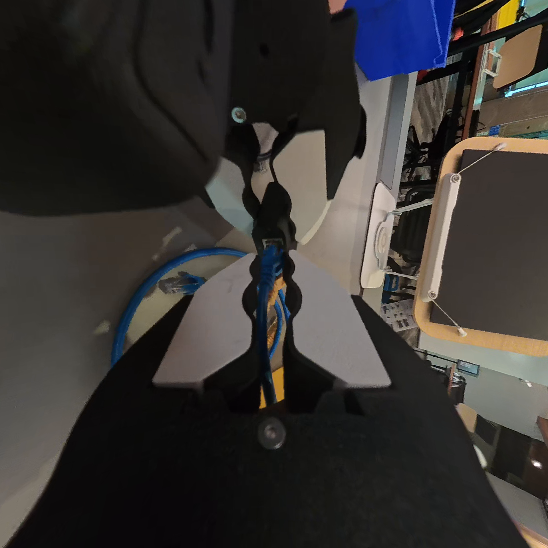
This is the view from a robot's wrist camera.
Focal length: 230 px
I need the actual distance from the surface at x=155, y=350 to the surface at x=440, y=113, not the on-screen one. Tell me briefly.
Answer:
606.3cm
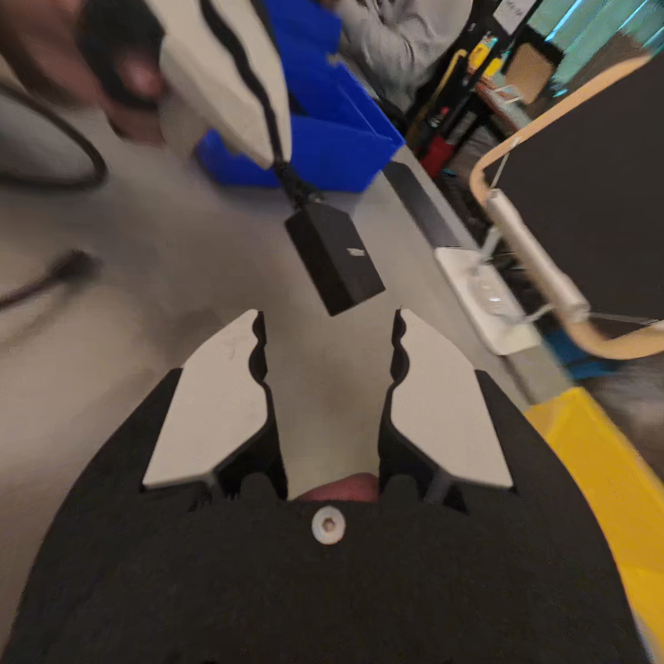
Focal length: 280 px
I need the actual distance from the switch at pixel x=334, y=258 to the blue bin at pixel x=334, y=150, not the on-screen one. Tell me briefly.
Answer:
33.2cm
